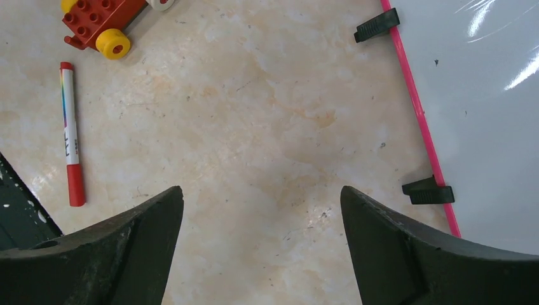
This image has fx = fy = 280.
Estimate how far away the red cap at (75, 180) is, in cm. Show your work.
Real span ~ 4.1 cm
Edge pixels: (74, 164), (77, 206)
Apparent span = sqrt((77 - 74)**2 + (206 - 164)**2) = 42 px
Depth = focal length * real span / apparent span = 280 * 4.1 / 42 = 27.3 cm
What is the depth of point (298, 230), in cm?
25.9
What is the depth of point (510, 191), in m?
0.186
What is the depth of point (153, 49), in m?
0.266
